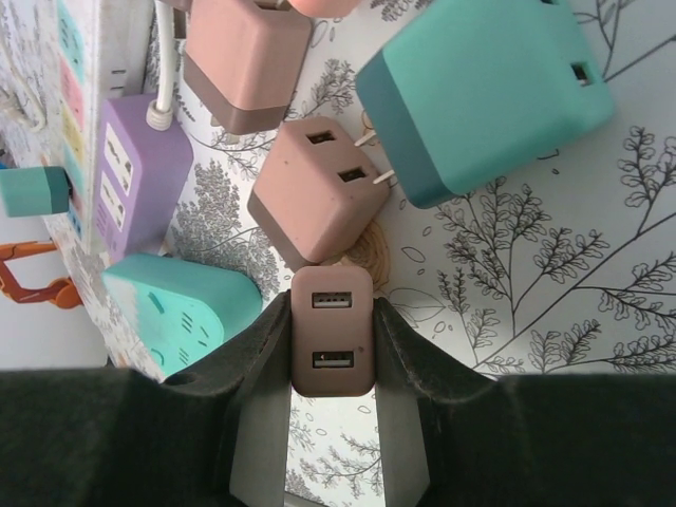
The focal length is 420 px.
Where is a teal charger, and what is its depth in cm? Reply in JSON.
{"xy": [485, 95], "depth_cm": 8.5}
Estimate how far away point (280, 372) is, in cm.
9.3
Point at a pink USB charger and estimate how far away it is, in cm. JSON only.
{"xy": [333, 353], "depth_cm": 12.7}
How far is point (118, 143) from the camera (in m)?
0.236
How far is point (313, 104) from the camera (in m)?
0.159
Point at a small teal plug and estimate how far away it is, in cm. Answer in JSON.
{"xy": [30, 190], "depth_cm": 33.2}
